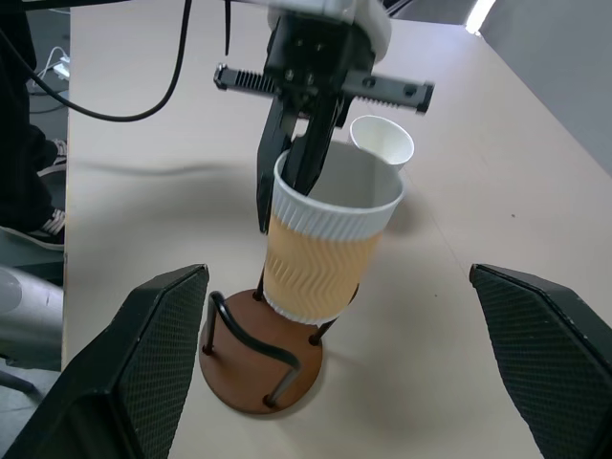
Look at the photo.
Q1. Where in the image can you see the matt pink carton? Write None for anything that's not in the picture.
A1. None

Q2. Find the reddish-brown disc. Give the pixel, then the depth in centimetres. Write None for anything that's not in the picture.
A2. (255, 371), 30 cm

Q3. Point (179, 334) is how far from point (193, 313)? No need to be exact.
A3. approximately 1 cm

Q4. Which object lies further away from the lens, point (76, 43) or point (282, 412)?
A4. point (76, 43)

